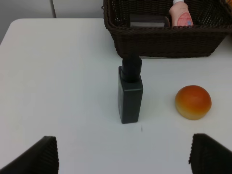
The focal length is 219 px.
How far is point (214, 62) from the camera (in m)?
0.546
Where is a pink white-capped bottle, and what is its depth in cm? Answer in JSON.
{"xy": [180, 15], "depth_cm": 54.8}
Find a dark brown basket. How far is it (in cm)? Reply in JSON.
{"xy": [162, 44], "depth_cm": 49.5}
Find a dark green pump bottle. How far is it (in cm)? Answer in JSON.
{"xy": [130, 94], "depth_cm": 35.8}
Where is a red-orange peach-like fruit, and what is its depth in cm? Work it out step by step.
Position in the image: (193, 102)
Edge pixels: (180, 89), (205, 114)
Size in pixels = sqrt((205 - 180)**2 + (114 - 89)**2) = 35 px
Real size ~ 6.7 cm
Distance = focal length * real size / size in pixels = 219 * 6.7 / 35 = 41.9 cm
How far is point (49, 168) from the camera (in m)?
0.109
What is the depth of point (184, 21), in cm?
54.2
